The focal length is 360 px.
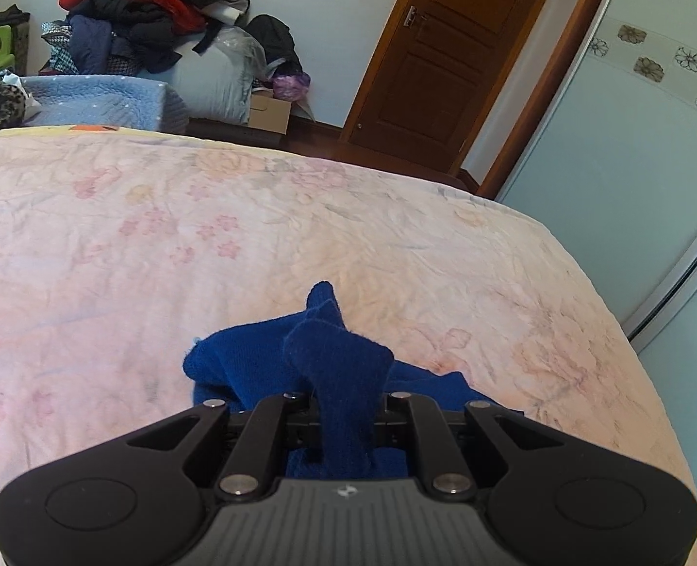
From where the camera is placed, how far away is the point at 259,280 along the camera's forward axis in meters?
0.32

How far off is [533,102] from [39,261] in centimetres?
139.7

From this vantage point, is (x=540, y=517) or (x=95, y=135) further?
(x=95, y=135)

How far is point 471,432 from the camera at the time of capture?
3.22 inches

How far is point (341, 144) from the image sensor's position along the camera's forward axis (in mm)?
2110

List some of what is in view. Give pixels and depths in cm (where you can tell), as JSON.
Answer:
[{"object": "small royal-blue knitted garment", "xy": [336, 356]}, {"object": "pale pink floral bedsheet", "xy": [157, 259], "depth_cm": 28.6}]

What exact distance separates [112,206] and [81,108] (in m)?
0.38

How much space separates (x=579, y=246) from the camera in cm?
92.0

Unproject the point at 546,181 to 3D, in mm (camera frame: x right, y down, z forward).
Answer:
(673, -348, 1064)

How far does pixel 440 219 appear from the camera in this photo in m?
0.52

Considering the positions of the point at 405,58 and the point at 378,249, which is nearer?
the point at 378,249

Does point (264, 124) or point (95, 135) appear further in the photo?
point (264, 124)

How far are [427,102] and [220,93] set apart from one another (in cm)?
128.3

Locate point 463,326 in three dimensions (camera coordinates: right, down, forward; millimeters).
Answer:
(121, 46, 365)

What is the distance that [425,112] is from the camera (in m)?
2.08

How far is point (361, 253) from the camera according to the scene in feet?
1.29

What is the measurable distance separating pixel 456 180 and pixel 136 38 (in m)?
2.15

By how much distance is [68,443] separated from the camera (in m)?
0.16
